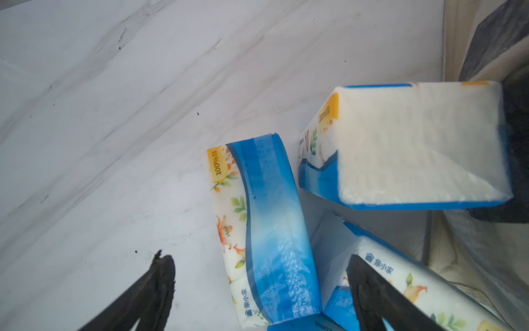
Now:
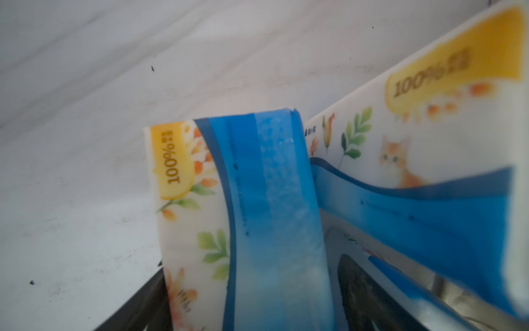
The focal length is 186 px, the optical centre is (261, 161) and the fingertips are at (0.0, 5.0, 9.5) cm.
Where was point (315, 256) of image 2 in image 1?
[291, 206]
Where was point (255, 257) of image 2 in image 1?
[259, 208]
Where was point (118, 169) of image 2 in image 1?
[183, 177]
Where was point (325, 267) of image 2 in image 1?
[300, 213]
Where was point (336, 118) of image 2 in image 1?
[309, 133]
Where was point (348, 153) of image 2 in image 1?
[312, 152]
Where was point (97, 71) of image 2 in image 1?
[166, 120]
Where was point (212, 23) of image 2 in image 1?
[232, 79]
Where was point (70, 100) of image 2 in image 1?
[153, 139]
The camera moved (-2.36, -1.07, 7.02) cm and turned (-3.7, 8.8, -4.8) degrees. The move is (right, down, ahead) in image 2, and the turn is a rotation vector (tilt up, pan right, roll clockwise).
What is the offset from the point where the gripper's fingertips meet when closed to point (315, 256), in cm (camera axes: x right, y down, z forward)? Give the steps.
In image 1: (291, 206)
Lens distortion: small
Without the rotation = (291, 206) rotated by (3.7, -8.8, 4.8) degrees = (259, 194)
Parallax in y = 194 - 256 = -62 px
Pixels from centre = 194 - 161 = 33 px
Depth = (focal length * move down - pixels from centre * move ahead) / parallax = (186 * (-1.07) - 33 * 7.02) / (-62) = (-199.02 - 231.66) / (-62) = -430.68 / (-62) = 6.9 cm
Right of the camera: about 2.0 cm
Down from the camera: about 3.3 cm
Offset = (right, down, depth) - fingertips = (2.0, 3.3, 6.9) - (0.0, 5.0, 9.5) = (2.0, -1.7, -2.6) cm
Between the fingers? no
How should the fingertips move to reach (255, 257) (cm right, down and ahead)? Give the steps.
In image 1: (259, 208)
Lens distortion: small
Without the rotation = (259, 208) rotated by (3.7, -8.8, 4.8) degrees = (227, 194)
Parallax in y = 194 - 257 = -63 px
Pixels from centre = 194 - 161 = 33 px
Depth = (focal length * move down - pixels from centre * move ahead) / parallax = (186 * (-1.07) - 33 * 7.02) / (-63) = (-199.02 - 231.66) / (-63) = -430.68 / (-63) = 6.8 cm
Right of the camera: about -0.2 cm
Down from the camera: about 3.3 cm
Offset = (right, down, depth) - fingertips = (-0.2, 3.3, 6.8) - (0.0, 5.0, 9.5) = (-0.2, -1.7, -2.7) cm
Between the fingers? no
